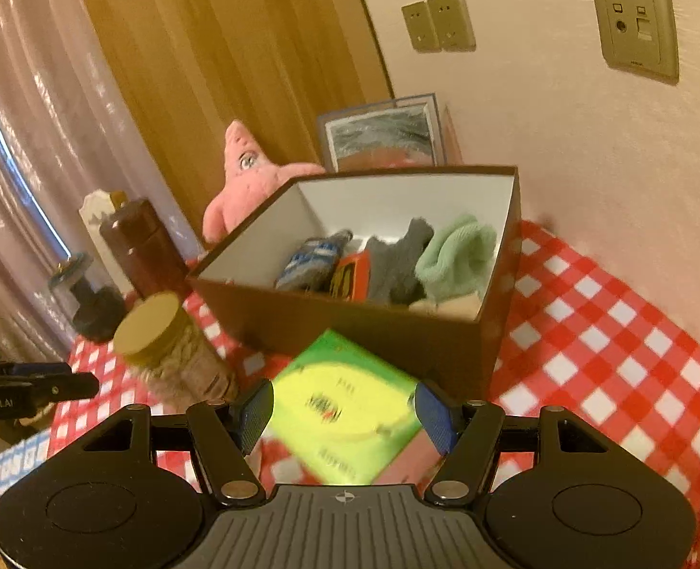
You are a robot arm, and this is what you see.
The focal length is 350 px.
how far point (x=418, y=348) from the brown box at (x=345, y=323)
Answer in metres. Just about 0.065 m.
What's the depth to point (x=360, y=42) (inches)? 24.3 in.
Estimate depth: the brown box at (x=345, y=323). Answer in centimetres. I'd estimate 29.8 cm.
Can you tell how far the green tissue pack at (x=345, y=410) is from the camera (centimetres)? Depth: 24.5 cm.
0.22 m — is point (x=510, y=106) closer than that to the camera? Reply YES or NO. NO.
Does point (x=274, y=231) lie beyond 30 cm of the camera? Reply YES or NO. YES.
